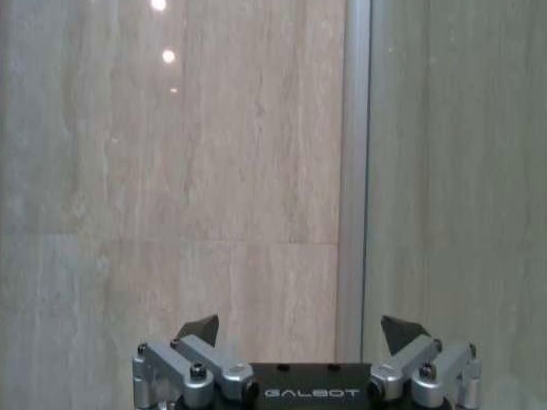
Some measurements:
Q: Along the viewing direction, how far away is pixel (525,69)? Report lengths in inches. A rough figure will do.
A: about 13 in
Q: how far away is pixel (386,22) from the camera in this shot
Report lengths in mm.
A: about 538 mm
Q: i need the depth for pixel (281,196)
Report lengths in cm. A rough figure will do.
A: about 55 cm
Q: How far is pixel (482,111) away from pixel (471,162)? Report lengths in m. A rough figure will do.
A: about 0.04 m
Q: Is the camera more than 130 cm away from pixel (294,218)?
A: no
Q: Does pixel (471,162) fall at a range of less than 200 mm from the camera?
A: no
